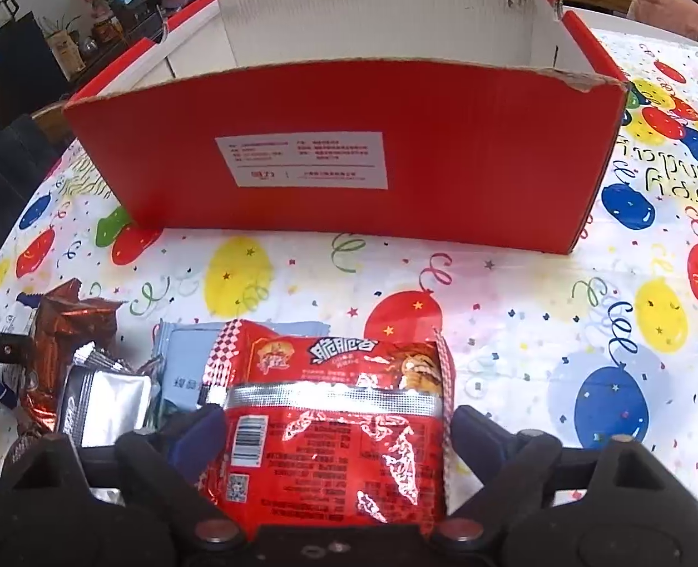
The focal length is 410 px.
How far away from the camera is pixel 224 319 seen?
214mm

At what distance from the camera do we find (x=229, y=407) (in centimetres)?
14.6

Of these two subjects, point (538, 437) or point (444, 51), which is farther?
point (444, 51)

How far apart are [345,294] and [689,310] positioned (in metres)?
0.20

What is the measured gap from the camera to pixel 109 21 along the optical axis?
6.998 feet

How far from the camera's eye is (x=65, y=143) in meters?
0.52

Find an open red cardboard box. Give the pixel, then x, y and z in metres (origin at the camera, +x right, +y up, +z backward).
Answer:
[350,158], at (0.001, 0.057, -0.183)

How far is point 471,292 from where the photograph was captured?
0.20 m

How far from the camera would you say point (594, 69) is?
0.14 meters

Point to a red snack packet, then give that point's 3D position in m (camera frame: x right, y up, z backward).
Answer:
(333,431), at (-0.005, -0.050, -0.135)

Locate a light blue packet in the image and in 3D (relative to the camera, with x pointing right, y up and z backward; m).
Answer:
(183, 359), at (-0.077, -0.034, -0.179)

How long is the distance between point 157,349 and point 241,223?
0.302ft

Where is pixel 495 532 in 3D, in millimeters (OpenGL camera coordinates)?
(23, -38, -53)

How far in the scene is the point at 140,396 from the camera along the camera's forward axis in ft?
0.50

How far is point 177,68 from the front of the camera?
273mm

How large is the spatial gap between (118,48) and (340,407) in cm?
305.7

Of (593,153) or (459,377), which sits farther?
(459,377)

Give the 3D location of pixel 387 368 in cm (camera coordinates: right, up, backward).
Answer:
(1.4, -3.1, -15.1)

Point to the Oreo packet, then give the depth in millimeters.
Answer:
(114, 407), 146 millimeters

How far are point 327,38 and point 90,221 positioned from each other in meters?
0.26

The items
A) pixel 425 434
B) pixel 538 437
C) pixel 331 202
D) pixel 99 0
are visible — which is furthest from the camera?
pixel 99 0
